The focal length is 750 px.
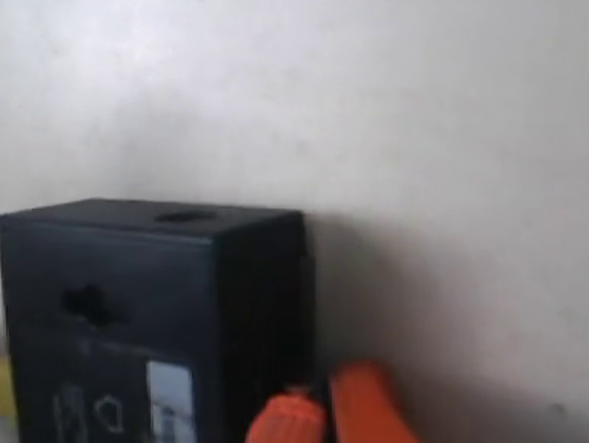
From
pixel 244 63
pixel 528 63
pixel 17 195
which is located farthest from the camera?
pixel 17 195

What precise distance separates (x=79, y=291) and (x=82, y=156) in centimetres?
5.9

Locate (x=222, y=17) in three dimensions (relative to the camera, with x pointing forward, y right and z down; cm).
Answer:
(14.0, -1.3, -3.8)

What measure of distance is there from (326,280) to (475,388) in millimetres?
31

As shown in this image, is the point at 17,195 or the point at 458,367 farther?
the point at 17,195

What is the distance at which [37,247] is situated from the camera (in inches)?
4.75

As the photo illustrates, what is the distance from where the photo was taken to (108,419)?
0.119 meters

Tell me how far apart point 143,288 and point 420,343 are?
0.046m

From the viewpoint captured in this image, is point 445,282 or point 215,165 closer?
point 445,282

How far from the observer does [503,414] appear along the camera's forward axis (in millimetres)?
115

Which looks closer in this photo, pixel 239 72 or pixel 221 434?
pixel 221 434

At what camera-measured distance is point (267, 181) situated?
0.138 meters

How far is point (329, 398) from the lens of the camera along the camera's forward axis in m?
0.106

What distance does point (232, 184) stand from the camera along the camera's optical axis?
143 mm

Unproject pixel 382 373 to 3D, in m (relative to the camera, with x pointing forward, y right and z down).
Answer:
(0.121, 0.014, 0.025)

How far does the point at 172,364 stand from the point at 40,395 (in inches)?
1.25

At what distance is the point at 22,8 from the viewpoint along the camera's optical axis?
175 mm

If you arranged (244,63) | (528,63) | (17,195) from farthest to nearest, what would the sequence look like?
(17,195) → (244,63) → (528,63)

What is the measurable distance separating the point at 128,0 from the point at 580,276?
4.04 inches

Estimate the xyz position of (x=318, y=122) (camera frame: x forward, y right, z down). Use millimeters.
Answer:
(129, 4, -17)

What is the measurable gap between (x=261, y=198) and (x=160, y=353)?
0.040m

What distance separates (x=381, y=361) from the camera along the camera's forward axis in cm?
12.6

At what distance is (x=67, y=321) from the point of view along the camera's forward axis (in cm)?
12.0
